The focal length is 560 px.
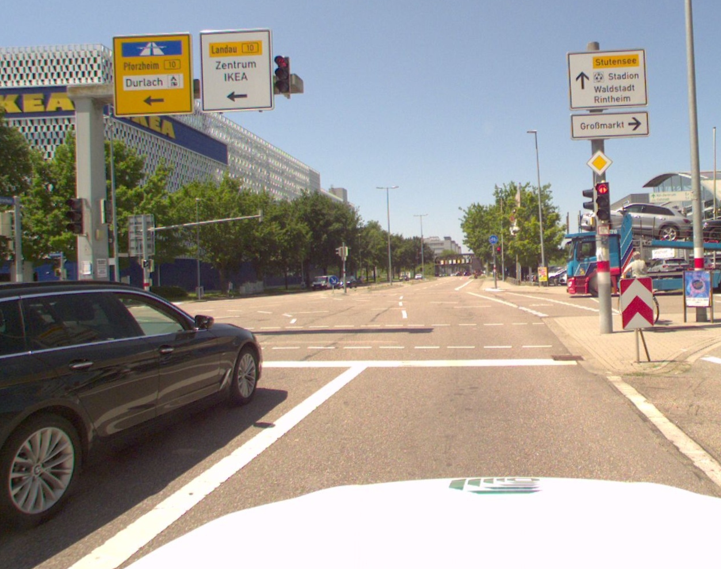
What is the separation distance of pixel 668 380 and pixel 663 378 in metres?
0.23

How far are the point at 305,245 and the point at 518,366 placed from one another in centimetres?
7134

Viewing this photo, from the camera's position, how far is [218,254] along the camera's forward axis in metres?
67.2

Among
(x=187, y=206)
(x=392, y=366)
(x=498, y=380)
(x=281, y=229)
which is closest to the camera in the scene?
(x=498, y=380)

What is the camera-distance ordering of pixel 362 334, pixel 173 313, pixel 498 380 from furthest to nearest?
pixel 362 334 > pixel 498 380 > pixel 173 313

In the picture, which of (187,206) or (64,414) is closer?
(64,414)

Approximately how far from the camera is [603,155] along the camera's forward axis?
11117mm

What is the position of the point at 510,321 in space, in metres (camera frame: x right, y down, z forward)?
(4.12, 1.01, 14.70)

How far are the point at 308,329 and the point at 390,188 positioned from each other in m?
44.2

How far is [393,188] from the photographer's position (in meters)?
57.7

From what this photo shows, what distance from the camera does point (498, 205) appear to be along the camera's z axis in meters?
70.5

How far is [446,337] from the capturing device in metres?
12.0

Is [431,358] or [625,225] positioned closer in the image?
[431,358]

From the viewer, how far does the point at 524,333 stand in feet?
39.6

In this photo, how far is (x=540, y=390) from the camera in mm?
6413

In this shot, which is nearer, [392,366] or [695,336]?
[392,366]

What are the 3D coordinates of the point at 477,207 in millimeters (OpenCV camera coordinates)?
(15378, -9757, 70038)

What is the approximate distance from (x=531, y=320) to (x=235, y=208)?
174 ft

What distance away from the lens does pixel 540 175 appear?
3457cm

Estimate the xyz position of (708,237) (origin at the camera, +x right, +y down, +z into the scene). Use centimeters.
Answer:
(1472, -193, 2103)

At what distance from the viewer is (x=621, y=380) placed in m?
6.93

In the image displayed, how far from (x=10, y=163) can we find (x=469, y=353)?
62.2 metres

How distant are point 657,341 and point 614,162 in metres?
3.89
